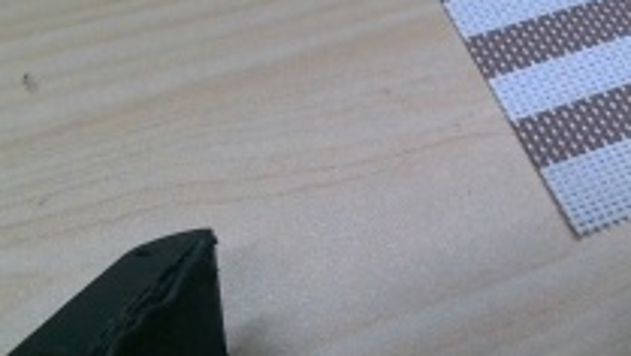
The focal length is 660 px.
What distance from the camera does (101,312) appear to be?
2.91 inches

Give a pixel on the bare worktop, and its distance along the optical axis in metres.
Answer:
[86, 70], 0.144 metres

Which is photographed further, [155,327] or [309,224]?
[309,224]

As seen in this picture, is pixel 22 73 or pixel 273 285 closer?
pixel 273 285

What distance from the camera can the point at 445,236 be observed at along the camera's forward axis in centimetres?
11.2

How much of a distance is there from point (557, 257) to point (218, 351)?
5.7 cm

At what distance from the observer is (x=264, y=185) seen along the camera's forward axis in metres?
0.123

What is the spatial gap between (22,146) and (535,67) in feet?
0.329

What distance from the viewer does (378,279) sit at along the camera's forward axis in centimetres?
11.0

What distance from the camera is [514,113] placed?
0.123m

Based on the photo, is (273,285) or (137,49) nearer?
(273,285)

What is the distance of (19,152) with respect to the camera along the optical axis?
0.442ft

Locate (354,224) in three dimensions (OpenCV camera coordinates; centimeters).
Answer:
(0.7, 0.8, 11.6)

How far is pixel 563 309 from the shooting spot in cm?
10.2

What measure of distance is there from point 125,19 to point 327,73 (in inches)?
1.84

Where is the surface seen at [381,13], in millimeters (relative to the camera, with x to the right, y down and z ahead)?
(15, -35, 142)

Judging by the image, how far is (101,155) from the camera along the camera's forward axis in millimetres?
132
